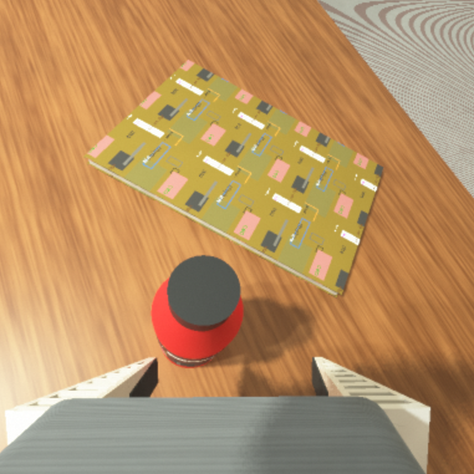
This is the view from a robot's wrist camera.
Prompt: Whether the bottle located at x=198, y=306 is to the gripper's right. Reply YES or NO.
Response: NO

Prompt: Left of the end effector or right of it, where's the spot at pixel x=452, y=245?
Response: That's right.

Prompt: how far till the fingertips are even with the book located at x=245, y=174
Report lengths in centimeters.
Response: 16.5 centimeters along the approach axis.

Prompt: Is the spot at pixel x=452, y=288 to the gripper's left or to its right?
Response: Right for the spot at pixel x=452, y=288.

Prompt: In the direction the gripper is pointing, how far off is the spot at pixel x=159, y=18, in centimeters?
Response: Approximately 26.6 centimeters.

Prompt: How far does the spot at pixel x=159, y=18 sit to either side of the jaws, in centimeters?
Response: Best guess: 10.8 centimeters left.

